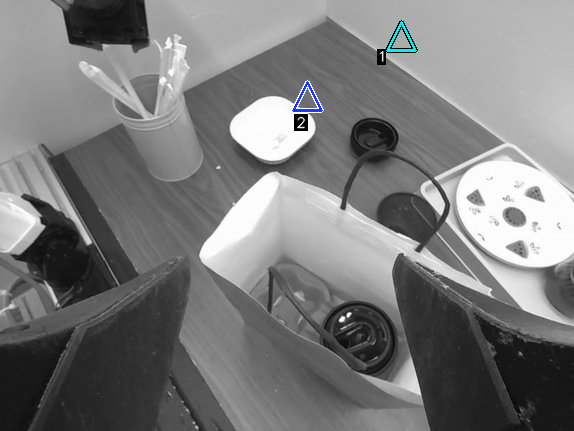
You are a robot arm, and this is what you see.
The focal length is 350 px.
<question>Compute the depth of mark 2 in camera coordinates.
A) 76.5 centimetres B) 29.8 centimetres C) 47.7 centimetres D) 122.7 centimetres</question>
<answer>A) 76.5 centimetres</answer>
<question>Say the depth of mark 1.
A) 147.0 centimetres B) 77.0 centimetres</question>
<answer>B) 77.0 centimetres</answer>
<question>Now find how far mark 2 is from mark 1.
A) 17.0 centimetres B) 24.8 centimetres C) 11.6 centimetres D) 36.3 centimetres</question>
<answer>B) 24.8 centimetres</answer>
